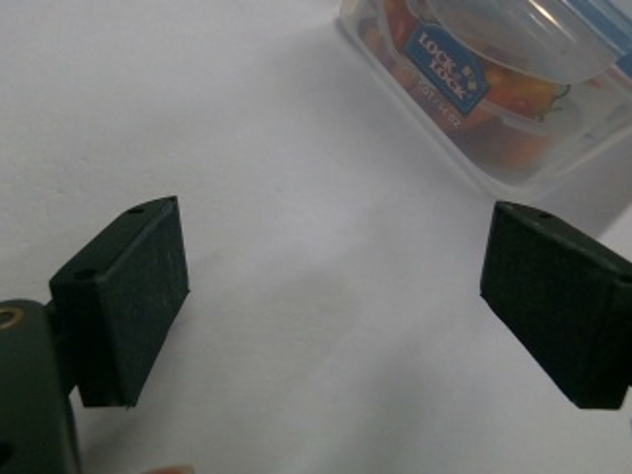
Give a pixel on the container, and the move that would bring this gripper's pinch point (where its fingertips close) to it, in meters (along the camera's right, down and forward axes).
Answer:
[520,89], offset (0.061, -0.041, 0.026)

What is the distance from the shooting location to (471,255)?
14.6 cm

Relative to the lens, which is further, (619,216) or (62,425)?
(619,216)

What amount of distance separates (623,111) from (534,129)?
0.081ft

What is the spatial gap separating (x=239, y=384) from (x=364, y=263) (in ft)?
0.168

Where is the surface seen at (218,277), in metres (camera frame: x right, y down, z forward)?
(-0.026, 0.011, 0.114)

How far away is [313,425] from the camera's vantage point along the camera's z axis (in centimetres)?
10.4

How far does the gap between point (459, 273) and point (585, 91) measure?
2.48 inches

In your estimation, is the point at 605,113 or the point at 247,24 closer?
the point at 605,113

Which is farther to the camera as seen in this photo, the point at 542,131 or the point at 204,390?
the point at 542,131

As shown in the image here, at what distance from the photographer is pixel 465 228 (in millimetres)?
152

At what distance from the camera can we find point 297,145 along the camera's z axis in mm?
146

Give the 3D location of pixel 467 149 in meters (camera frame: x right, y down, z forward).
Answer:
(0.056, -0.033, 0.161)

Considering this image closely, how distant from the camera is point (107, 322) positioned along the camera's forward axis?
6.5 cm

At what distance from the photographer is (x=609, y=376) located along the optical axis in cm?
7.5

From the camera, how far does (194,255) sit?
0.115m

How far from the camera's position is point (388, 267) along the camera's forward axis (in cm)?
13.3

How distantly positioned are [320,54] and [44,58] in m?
0.098
